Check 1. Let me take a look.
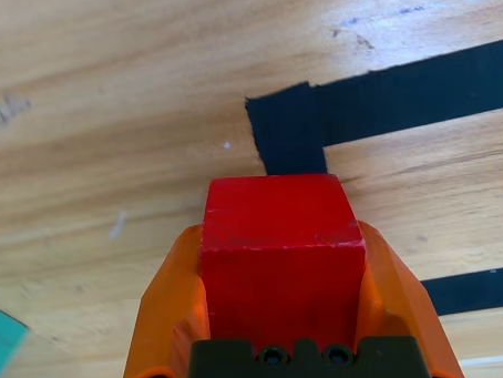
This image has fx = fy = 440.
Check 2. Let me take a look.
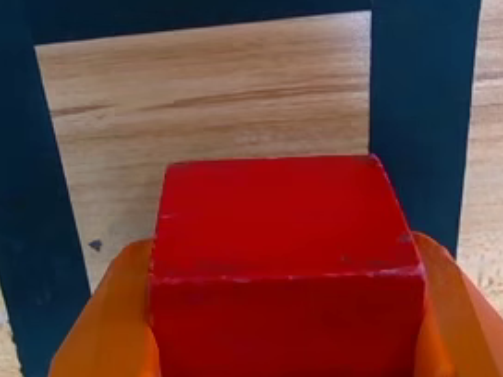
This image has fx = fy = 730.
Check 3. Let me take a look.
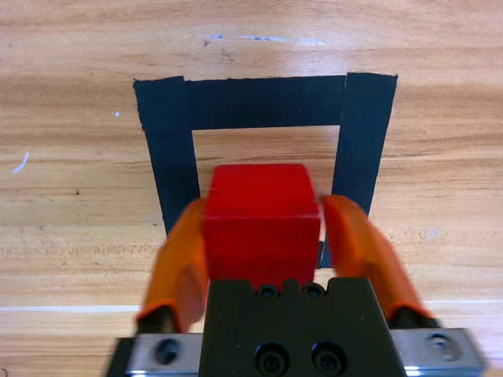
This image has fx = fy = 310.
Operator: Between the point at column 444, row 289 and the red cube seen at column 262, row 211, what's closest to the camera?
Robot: red cube seen at column 262, row 211
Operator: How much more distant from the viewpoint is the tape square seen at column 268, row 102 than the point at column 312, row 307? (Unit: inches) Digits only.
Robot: 2.1
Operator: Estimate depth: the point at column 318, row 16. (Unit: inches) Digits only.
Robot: 4.3
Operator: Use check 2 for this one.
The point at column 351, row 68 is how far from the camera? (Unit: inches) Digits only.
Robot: 5.5
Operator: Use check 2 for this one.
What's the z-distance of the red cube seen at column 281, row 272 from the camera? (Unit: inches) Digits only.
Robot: 4.1
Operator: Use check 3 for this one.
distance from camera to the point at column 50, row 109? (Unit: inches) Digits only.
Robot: 4.9
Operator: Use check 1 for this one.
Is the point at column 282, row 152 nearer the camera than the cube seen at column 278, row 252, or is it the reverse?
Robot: cube seen at column 278, row 252
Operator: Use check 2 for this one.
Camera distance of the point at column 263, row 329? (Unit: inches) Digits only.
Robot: 4.2
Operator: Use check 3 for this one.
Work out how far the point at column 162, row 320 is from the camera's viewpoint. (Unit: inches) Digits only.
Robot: 3.2
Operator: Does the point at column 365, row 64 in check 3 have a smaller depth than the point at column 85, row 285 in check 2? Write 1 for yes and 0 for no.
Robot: 1
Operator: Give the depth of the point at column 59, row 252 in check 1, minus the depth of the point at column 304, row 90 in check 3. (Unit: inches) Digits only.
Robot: 1.9
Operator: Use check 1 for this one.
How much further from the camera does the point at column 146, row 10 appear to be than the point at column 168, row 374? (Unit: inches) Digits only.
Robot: 1.5
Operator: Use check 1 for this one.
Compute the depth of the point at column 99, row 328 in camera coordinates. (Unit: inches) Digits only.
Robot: 7.4
